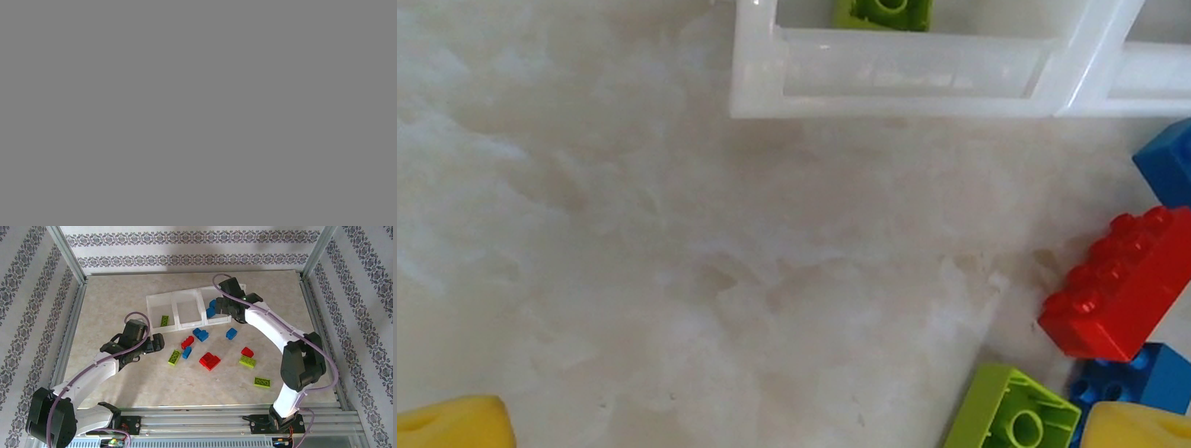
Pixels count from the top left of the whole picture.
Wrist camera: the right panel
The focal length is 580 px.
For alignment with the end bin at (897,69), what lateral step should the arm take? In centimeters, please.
3.2 right

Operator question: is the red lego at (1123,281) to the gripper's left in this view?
No

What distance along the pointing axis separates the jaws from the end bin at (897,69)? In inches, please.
4.5

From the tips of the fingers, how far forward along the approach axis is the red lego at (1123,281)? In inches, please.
4.1

